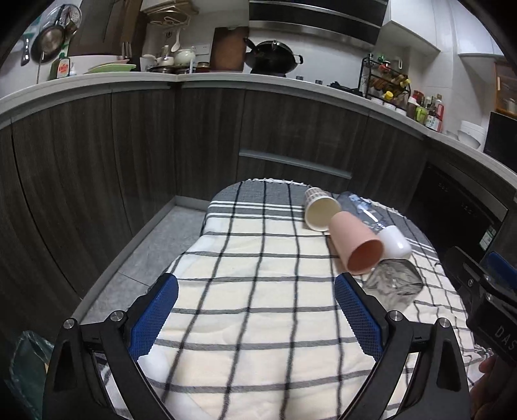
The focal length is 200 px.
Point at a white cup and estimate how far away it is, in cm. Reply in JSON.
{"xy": [320, 206], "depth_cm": 36.6}
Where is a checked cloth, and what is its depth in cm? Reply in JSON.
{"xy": [255, 339], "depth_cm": 19.6}
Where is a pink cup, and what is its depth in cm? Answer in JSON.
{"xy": [365, 258], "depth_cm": 30.0}
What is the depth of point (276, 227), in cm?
37.9
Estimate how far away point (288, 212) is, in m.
0.433
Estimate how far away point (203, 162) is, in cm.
104.1
